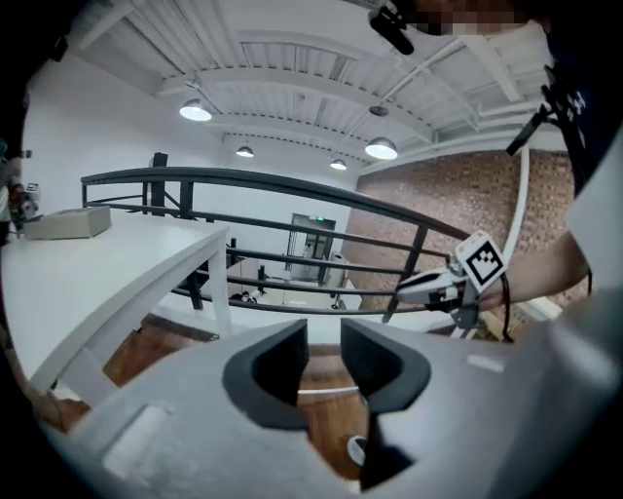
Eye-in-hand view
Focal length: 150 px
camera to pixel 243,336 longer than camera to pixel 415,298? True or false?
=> false
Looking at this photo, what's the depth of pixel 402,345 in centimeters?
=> 6.0 cm
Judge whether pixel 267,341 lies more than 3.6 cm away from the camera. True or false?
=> true
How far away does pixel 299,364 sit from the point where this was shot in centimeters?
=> 9.1 cm
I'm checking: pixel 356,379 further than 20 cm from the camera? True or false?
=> false
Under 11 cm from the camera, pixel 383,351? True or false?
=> true
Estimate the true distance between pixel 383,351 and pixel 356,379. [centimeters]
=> 4.6 cm
